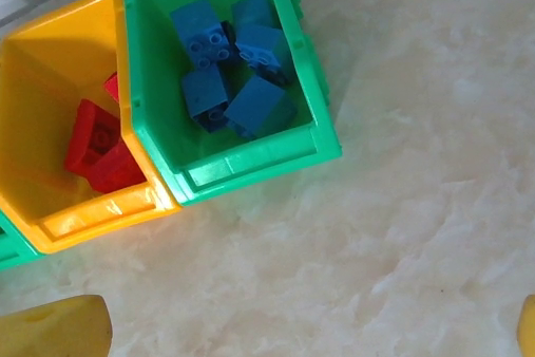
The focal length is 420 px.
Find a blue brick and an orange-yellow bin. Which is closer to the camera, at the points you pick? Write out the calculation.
Blue brick: pixel (262, 110), depth ≈ 29.7 cm
Orange-yellow bin: pixel (55, 62), depth ≈ 36.4 cm
Depths: 29.7 < 36.4
Closer: blue brick
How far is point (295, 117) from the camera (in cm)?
32.4
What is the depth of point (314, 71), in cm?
25.0
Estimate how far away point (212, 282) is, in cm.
30.2
